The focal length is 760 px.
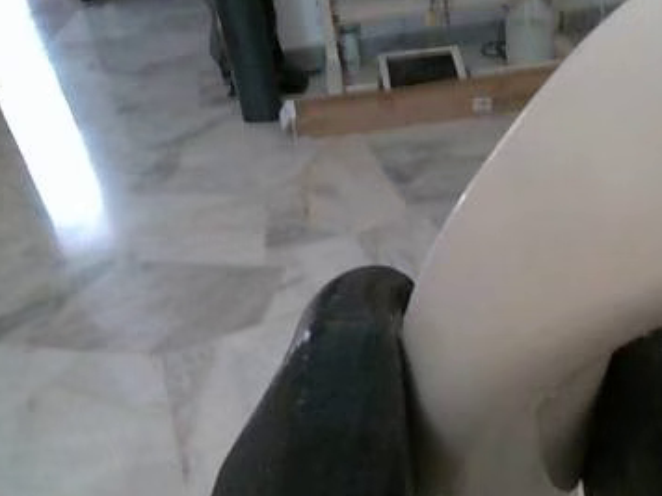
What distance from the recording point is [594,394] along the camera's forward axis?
0.069 meters

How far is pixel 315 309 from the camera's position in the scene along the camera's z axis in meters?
0.089

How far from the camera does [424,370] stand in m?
0.069

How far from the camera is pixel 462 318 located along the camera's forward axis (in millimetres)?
65

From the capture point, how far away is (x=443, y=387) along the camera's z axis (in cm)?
6.7

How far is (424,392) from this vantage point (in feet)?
0.228

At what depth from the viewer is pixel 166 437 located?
1.179 meters

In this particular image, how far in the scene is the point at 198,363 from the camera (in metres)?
1.331
